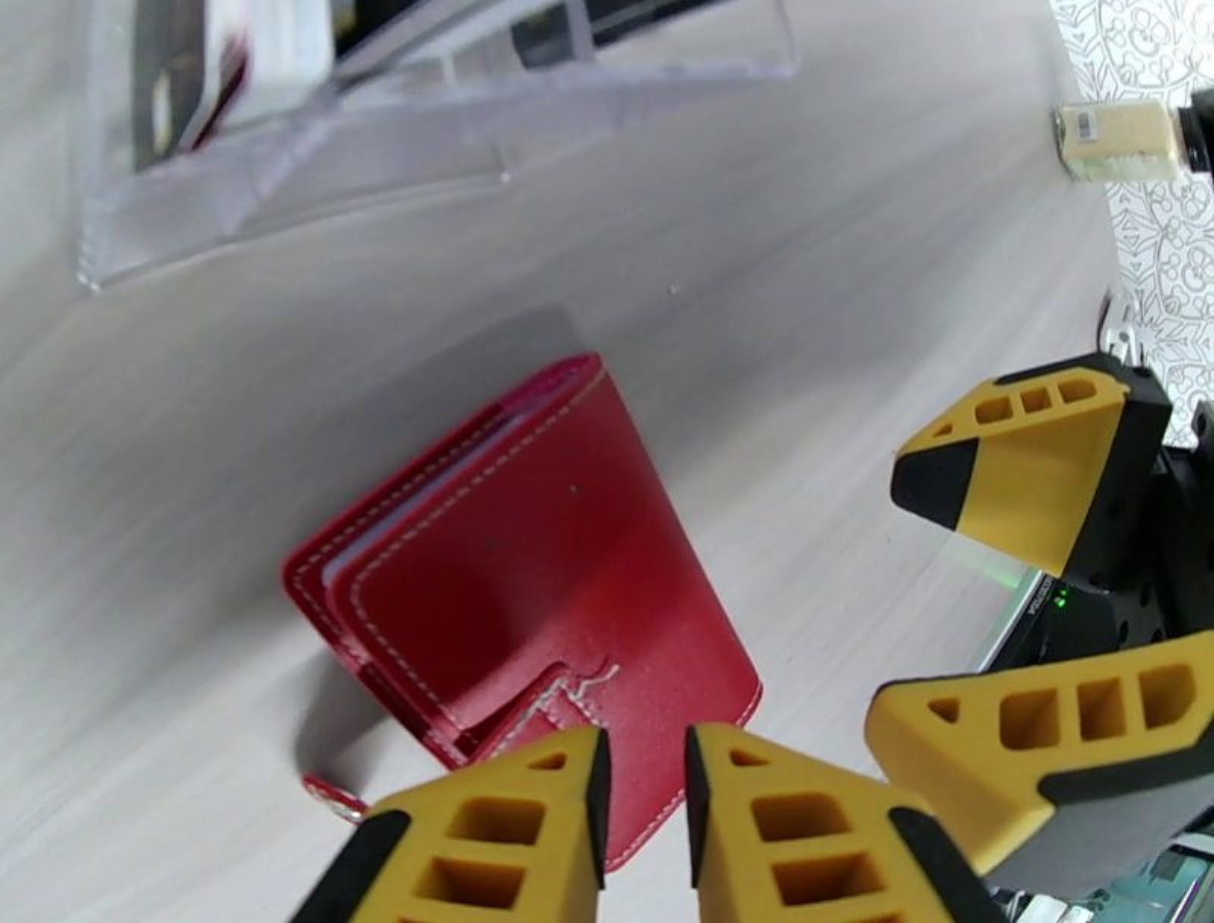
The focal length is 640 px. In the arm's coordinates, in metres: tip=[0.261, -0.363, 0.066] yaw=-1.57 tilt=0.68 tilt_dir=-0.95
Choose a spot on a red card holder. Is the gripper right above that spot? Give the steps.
Red card holder: pixel (516, 591)
Where the gripper would land: (562, 704)
Gap right in the picture ≈ -0.007 m
Gap up in the picture ≈ 0.023 m
Picture right, in the arm's axes = (cos(yaw), sin(yaw)) = (cos(-1.57), sin(-1.57)) = (0.001, -1.000)
Picture up, in the arm's axes = (-sin(yaw), cos(yaw)) = (1.000, 0.001)
Move = gap right × picture right + gap up × picture up = -0.007 × (0.001, -1.000) + 0.023 × (1.000, 0.001) = (0.023, 0.007) m
New position = tip + move = (0.261, -0.363) + (0.023, 0.007) = (0.284, -0.356) m
Length of the move = √(0.023² + 0.007²) = 0.024 m
Lined up (within 0.02 m)? 0.024 ≥ 0.02, so no
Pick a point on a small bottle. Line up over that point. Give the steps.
Small bottle: pixel (1110, 141)
Where the gripper would land: (562, 704)
Gap right in the picture ≈ 0.337 m
Gap up in the picture ≈ 0.217 m
Picture right, in the arm's axes = (cos(yaw), sin(yaw)) = (cos(-1.57), sin(-1.57)) = (0.001, -1.000)
Picture up, in the arm's axes = (-sin(yaw), cos(yaw)) = (1.000, 0.001)
Move = gap right × picture right + gap up × picture up = 0.337 × (0.001, -1.000) + 0.217 × (1.000, 0.001) = (0.217, -0.337) m
New position = tip + move = (0.261, -0.363) + (0.217, -0.337) = (0.478, -0.700) m
Length of the move = √(0.217² + (-0.337)²) = 0.401 m
Lined up before moving (within 0.02 m)? 0.401 ≥ 0.02, so no
